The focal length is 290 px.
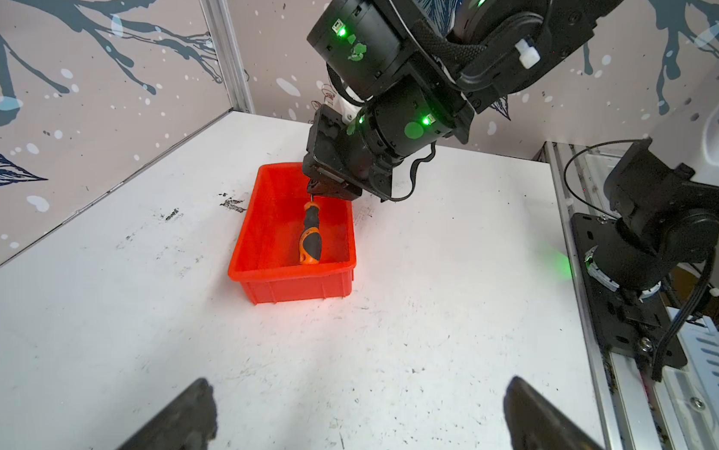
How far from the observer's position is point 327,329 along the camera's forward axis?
31.5 centimetres

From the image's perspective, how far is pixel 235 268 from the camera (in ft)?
0.982

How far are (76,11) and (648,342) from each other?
0.848 metres

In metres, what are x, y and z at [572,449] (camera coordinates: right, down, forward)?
(0.048, 0.048, 0.066)

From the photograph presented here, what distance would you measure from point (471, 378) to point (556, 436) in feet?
0.770

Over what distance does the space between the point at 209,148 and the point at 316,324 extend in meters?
0.449

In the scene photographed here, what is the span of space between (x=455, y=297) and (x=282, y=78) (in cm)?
61.5

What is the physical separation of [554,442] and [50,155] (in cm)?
66.4

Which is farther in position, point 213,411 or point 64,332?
point 64,332

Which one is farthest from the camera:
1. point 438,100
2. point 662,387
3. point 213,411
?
point 662,387

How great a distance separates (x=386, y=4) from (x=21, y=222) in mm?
586

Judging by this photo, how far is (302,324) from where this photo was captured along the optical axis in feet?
1.045

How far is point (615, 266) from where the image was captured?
0.318 metres

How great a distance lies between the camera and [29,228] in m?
0.431

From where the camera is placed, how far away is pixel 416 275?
1.193 feet

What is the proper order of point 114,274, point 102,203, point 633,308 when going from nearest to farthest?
point 633,308
point 114,274
point 102,203

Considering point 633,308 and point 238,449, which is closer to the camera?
point 238,449

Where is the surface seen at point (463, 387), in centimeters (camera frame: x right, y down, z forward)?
(9.8, 14.2, 27.4)

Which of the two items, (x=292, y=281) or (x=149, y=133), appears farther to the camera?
(x=149, y=133)

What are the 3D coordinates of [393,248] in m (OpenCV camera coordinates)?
(0.046, 0.030, 0.394)

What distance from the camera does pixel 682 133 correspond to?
24.2 cm

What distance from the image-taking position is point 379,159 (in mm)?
261

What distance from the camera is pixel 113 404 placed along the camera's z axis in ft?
0.874
